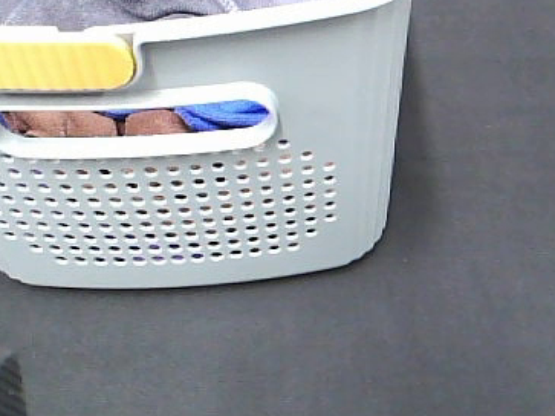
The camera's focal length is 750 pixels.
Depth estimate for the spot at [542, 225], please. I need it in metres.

Approximately 0.444 metres.

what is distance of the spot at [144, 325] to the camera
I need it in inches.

16.6 inches.

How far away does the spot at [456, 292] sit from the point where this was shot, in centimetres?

Depth: 41.9 centimetres.

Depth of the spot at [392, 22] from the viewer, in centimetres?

About 30.1 centimetres.

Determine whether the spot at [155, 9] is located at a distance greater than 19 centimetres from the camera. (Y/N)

Y

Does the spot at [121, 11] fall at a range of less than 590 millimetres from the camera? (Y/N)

Y

